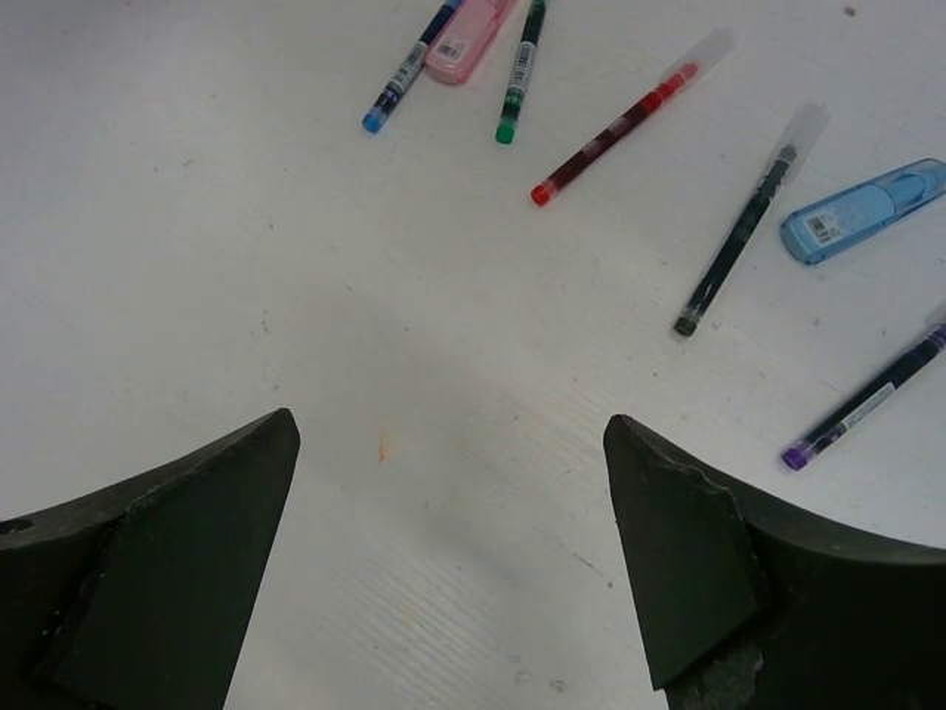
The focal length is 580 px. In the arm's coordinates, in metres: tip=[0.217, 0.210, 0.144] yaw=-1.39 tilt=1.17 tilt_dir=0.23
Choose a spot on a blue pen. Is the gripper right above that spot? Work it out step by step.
Blue pen: pixel (411, 65)
Spot straight below the gripper: (486, 473)
Gap right in the image ≈ -0.041 m
Gap up in the image ≈ 0.220 m
Image right, in the arm's axes = (cos(yaw), sin(yaw)) = (cos(-1.39), sin(-1.39)) = (0.180, -0.984)
Image up, in the arm's axes = (-sin(yaw), cos(yaw)) = (0.984, 0.180)
Move = gap right · image right + gap up · image up = -0.041 · (0.180, -0.984) + 0.220 · (0.984, 0.180) = (0.209, 0.080) m
Goal = tip + move = (0.217, 0.210) + (0.209, 0.080) = (0.426, 0.290) m
Length of the move = √(0.209² + 0.080²) = 0.224 m
Lined up (within 0.02 m)? 0.224 ≥ 0.02, so no
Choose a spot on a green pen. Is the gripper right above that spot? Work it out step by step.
Green pen: pixel (518, 89)
Spot straight below the gripper: (486, 473)
Gap right in the image ≈ 0.017 m
Gap up in the image ≈ 0.201 m
Image right, in the arm's axes = (cos(yaw), sin(yaw)) = (cos(-1.39), sin(-1.39)) = (0.180, -0.984)
Image up, in the arm's axes = (-sin(yaw), cos(yaw)) = (0.984, 0.180)
Move = gap right · image right + gap up · image up = 0.017 · (0.180, -0.984) + 0.201 · (0.984, 0.180) = (0.201, 0.019) m
Goal = tip + move = (0.217, 0.210) + (0.201, 0.019) = (0.418, 0.229) m
Length of the move = √(0.201² + 0.019²) = 0.202 m
Lined up (within 0.02 m)? 0.202 ≥ 0.02, so no
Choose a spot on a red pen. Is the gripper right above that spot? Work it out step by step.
Red pen: pixel (717, 43)
Spot straight below the gripper: (486, 473)
Gap right in the image ≈ 0.125 m
Gap up in the image ≈ 0.228 m
Image right, in the arm's axes = (cos(yaw), sin(yaw)) = (cos(-1.39), sin(-1.39)) = (0.180, -0.984)
Image up, in the arm's axes = (-sin(yaw), cos(yaw)) = (0.984, 0.180)
Move = gap right · image right + gap up · image up = 0.125 · (0.180, -0.984) + 0.228 · (0.984, 0.180) = (0.247, -0.082) m
Goal = tip + move = (0.217, 0.210) + (0.247, -0.082) = (0.464, 0.128) m
Length of the move = √(0.247² + (-0.082)²) = 0.260 m
Lined up (within 0.02 m)? 0.260 ≥ 0.02, so no
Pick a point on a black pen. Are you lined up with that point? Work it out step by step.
Black pen: pixel (806, 126)
Spot straight below the gripper: (486, 473)
Gap right in the image ≈ 0.167 m
Gap up in the image ≈ 0.177 m
Image right, in the arm's axes = (cos(yaw), sin(yaw)) = (cos(-1.39), sin(-1.39)) = (0.180, -0.984)
Image up, in the arm's axes = (-sin(yaw), cos(yaw)) = (0.984, 0.180)
Move = gap right · image right + gap up · image up = 0.167 · (0.180, -0.984) + 0.177 · (0.984, 0.180) = (0.204, -0.132) m
Goal = tip + move = (0.217, 0.210) + (0.204, -0.132) = (0.421, 0.078) m
Length of the move = √(0.204² + (-0.132)²) = 0.243 m
Lined up (within 0.02 m)? 0.243 ≥ 0.02, so no
